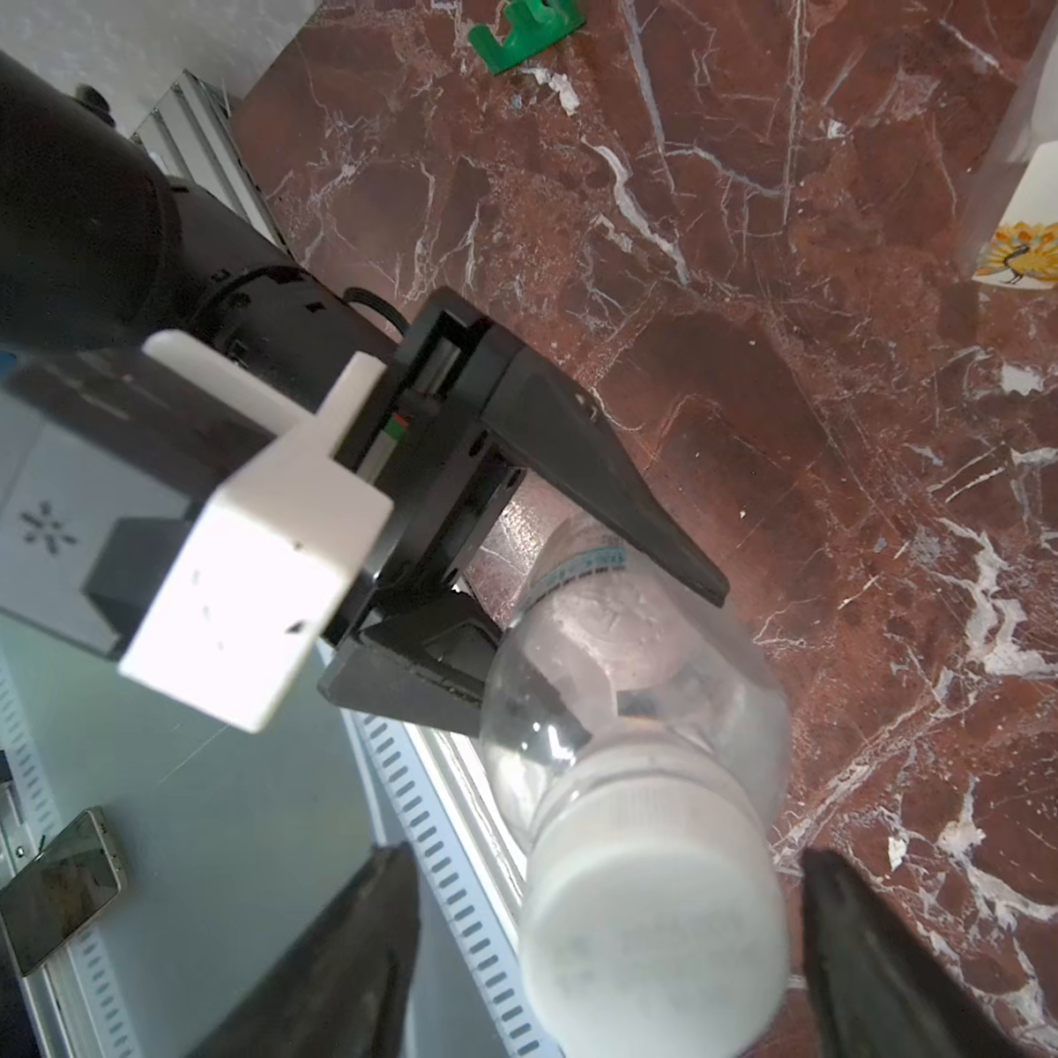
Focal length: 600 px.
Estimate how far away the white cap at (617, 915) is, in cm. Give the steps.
Physical span ~ 3.6 cm
Endpoints: (522, 915), (786, 915)
Apparent span = 786 - 522 = 264 px
Distance from the camera = focal length * physical span / apparent span = 600 * 3.6 / 264 = 8.2 cm
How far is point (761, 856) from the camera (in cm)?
8.4
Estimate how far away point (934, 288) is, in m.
0.334
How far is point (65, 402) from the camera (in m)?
0.072
